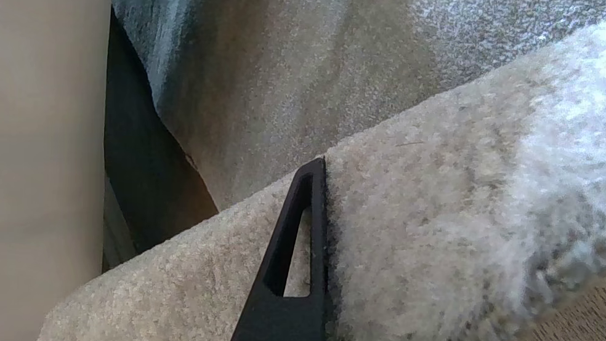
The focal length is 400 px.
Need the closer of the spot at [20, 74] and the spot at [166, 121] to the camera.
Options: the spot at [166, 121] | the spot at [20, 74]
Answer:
the spot at [20, 74]
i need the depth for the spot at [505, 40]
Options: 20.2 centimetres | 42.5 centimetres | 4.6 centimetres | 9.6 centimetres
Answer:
20.2 centimetres
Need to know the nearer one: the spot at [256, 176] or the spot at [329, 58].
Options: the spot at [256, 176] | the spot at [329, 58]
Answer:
the spot at [329, 58]
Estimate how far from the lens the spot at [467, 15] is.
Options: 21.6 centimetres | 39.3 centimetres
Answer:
21.6 centimetres
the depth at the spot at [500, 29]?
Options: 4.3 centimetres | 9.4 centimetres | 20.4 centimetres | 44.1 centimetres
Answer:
20.4 centimetres
